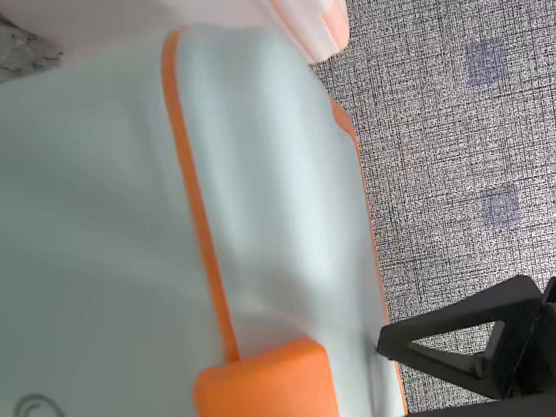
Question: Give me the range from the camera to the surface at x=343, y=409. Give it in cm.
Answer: about 9.9 centimeters

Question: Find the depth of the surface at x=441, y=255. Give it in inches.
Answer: about 25.7 inches

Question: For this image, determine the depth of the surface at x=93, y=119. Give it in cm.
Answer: about 11.5 centimeters

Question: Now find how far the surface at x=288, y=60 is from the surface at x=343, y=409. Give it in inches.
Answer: about 3.5 inches

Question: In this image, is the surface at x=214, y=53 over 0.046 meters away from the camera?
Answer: yes

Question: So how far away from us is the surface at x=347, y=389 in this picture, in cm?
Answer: about 10.5 centimeters

